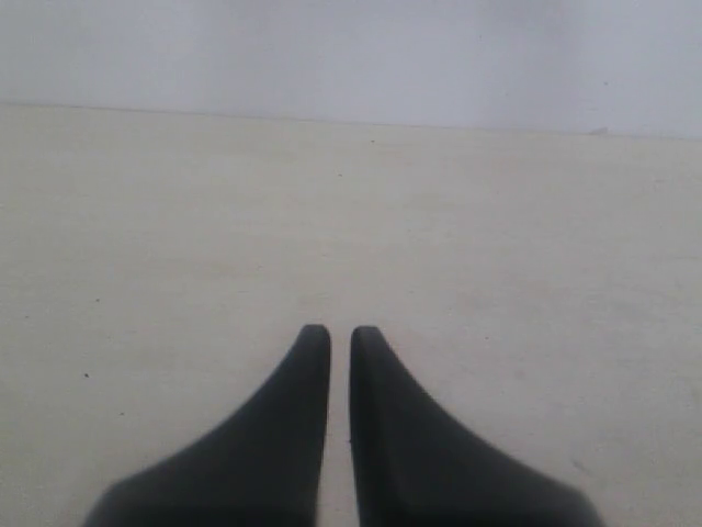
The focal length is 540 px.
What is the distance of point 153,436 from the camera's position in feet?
0.982

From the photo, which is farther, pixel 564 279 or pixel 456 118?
pixel 456 118

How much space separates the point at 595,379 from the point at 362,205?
24.8 centimetres

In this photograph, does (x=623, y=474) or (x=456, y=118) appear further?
(x=456, y=118)

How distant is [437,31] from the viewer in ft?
1.934

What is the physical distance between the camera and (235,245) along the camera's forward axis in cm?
44.8

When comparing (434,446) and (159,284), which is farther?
(159,284)

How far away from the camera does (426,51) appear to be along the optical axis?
60.2cm

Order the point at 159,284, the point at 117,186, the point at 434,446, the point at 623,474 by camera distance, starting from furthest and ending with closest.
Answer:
the point at 117,186
the point at 159,284
the point at 623,474
the point at 434,446

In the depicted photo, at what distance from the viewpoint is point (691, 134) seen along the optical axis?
2.220 ft

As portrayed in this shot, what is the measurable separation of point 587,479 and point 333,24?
0.482 metres

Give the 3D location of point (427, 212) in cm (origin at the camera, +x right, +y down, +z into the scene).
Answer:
(7.4, -2.5, 51.0)

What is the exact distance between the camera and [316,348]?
0.102 meters

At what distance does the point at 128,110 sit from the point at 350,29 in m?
0.279

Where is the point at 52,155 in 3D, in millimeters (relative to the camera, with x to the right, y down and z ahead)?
(-300, -85, 551)

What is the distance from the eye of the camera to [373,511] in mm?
70

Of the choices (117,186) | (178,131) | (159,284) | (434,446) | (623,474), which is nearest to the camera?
(434,446)

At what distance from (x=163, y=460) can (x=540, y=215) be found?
0.388m

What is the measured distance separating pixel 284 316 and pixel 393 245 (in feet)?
0.415

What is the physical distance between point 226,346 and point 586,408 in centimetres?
23.0

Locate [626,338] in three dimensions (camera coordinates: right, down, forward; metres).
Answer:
(0.197, 0.070, 0.386)

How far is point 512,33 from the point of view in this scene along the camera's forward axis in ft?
1.948

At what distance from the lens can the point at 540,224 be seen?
19.84 inches
